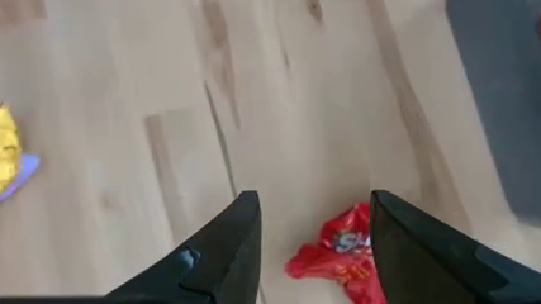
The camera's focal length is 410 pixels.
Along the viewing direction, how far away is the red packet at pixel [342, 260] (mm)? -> It's 240 mm away.
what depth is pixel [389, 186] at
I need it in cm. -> Somewhere near 26.7 cm.
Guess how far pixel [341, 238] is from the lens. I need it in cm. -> I'd say 24.2 cm.
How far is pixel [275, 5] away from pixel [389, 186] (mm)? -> ~141 mm
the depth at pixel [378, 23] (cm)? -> Roughly 27.5 cm from the viewpoint.
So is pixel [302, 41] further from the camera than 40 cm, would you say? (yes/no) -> no
